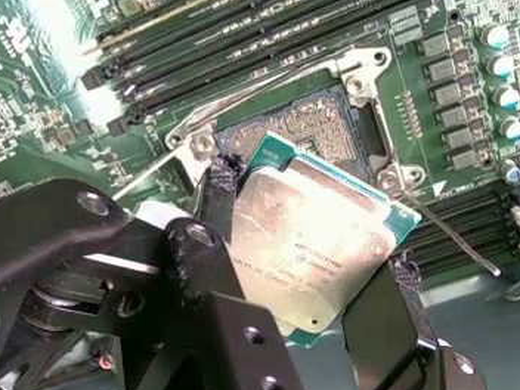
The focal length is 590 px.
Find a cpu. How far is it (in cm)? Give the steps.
Location: (297, 238)
Endpoints: (242, 175), (365, 284)
Size in the image = √((365 - 242)² + (284 - 175)²) = 164 px
True size ≈ 4.3 cm
Depth = focal length · true size / size in the image = 590 · 4.3 / 164 = 15.5 cm
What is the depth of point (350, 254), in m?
0.151
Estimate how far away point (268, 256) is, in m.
0.154
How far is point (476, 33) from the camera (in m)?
0.234
